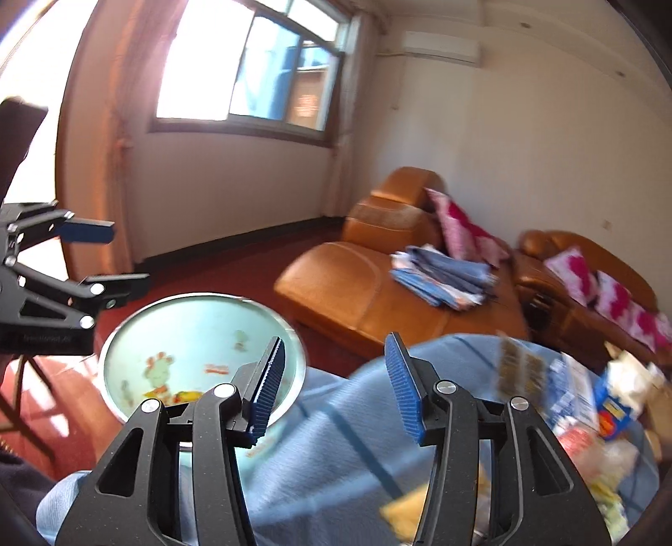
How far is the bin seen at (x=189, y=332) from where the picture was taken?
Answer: 0.32 metres.
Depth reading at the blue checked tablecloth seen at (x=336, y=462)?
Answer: 0.15 metres.
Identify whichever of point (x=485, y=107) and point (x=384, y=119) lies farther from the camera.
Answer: Point (x=384, y=119).
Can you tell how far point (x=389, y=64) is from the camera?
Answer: 2.10 metres.
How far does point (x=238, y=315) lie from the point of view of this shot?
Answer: 0.33 metres.
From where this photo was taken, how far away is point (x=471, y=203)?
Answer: 2.22 metres.
